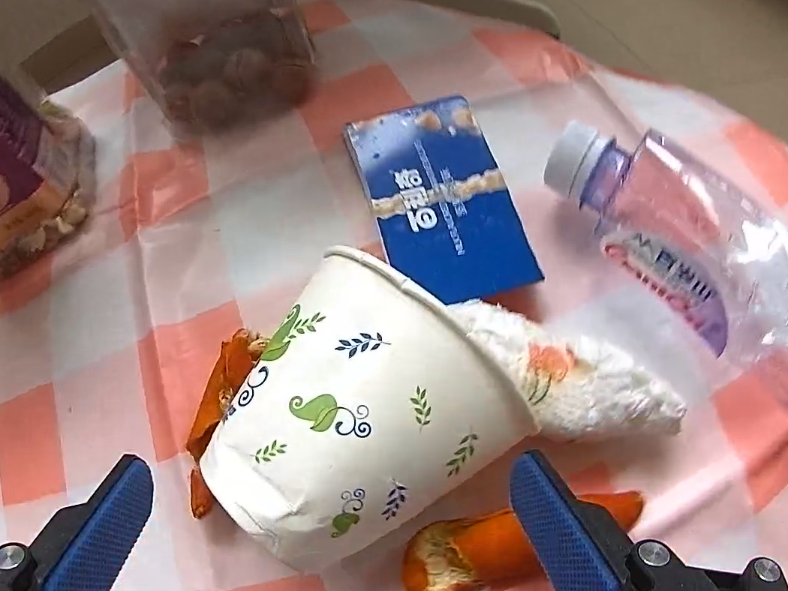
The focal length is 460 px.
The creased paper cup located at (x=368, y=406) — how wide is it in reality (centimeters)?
About 7.6 centimeters across.
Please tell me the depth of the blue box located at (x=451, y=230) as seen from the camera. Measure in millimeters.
About 160 millimeters.
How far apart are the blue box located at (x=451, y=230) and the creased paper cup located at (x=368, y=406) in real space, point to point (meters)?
Estimated: 0.080 meters.
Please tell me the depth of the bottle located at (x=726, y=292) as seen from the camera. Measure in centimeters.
It's 10.7 centimeters away.
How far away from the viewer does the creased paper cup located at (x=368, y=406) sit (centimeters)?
11.3 centimeters, roughly.
